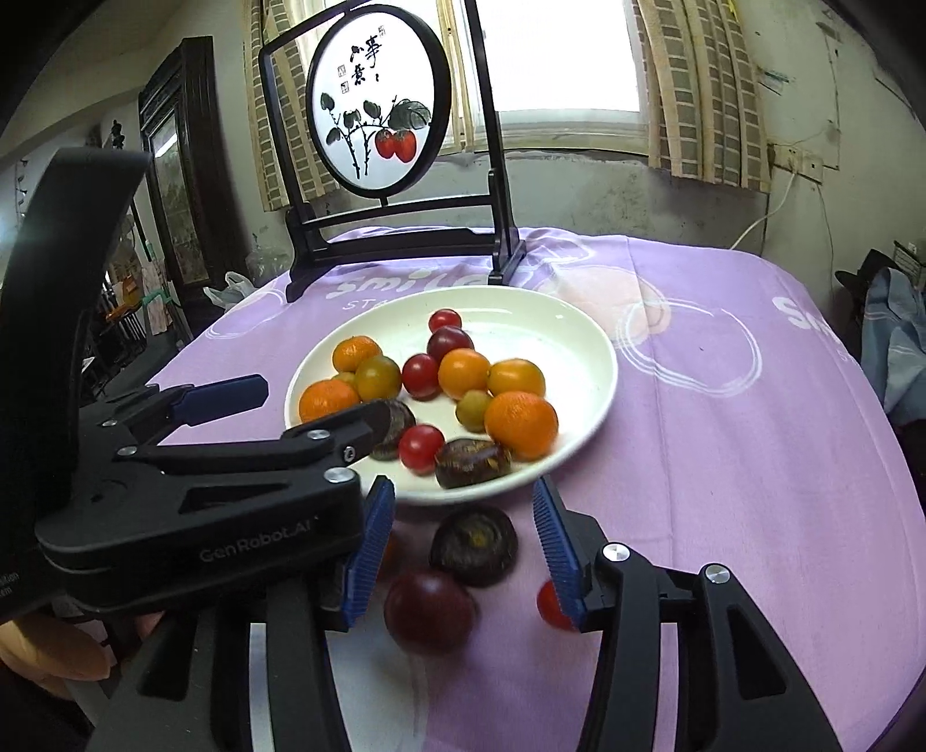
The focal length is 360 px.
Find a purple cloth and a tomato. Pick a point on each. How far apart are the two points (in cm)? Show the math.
Purple cloth: pixel (747, 448), depth ≈ 18.8 cm
Tomato: pixel (419, 442), depth ≈ 20.7 cm
Difference across the image ≈ 22.3 cm
Depth difference = 20.7 − 18.8 = 1.9 cm
Straight-line distance = √(difference across the image² + depth difference²) = √(22.3² + 1.9²) = 22.4 cm
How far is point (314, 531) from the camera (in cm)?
7.3
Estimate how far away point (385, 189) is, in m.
0.422
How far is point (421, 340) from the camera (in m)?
0.342
